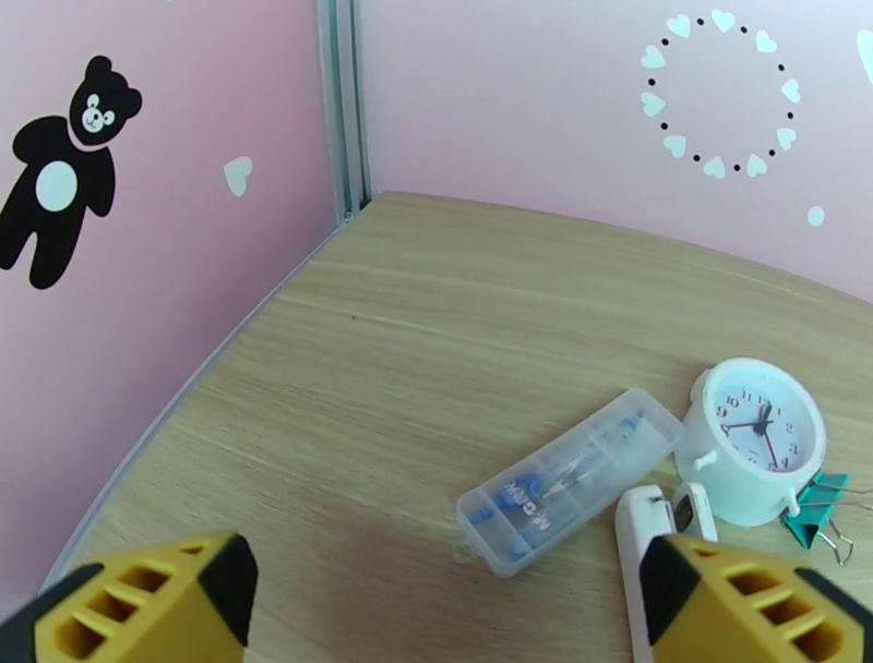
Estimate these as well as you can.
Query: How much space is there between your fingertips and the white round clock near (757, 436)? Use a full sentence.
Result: Measured from the fingertips, the white round clock near (757, 436) is 18.9 cm away.
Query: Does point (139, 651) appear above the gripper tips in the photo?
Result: No.
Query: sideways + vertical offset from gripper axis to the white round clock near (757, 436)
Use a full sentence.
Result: To center the white round clock near (757, 436) on the tool axis, the gripper moves 16.0 cm to the right and 4.7 cm down.
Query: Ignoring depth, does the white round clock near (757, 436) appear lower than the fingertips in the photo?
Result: No.
